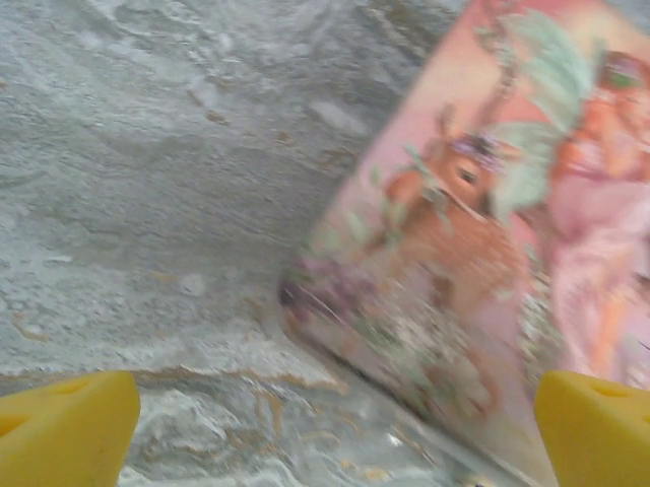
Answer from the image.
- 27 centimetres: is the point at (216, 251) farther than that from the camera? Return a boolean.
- false
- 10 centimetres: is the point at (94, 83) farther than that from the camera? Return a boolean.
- true
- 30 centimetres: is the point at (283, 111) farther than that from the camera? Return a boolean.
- false
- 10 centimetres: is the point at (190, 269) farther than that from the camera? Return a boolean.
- true
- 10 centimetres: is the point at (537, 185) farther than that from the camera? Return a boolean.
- true
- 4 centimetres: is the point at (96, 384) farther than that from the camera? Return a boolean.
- true
